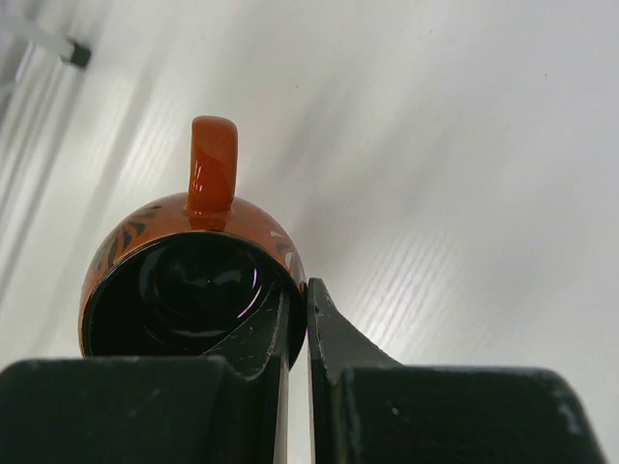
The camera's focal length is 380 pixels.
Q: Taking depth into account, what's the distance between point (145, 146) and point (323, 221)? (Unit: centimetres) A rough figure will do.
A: 13 centimeters
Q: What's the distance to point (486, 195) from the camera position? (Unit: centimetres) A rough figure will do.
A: 23 centimeters
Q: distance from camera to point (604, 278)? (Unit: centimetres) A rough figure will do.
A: 23 centimeters
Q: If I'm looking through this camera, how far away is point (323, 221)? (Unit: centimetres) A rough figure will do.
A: 24 centimeters
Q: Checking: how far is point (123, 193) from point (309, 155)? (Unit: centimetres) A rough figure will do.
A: 13 centimeters
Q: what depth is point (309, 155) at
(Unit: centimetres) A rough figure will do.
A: 24 centimeters
